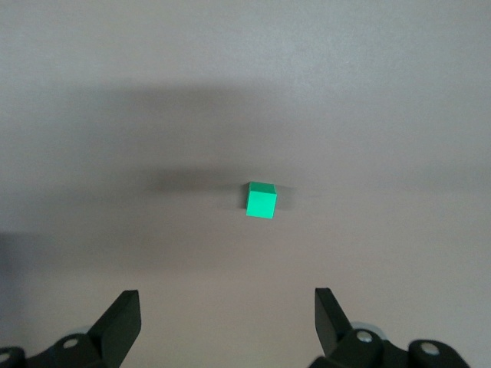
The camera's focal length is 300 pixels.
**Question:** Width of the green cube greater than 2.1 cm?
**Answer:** yes

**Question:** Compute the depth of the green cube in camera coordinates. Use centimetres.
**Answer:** Roughly 38.7 cm from the viewpoint.

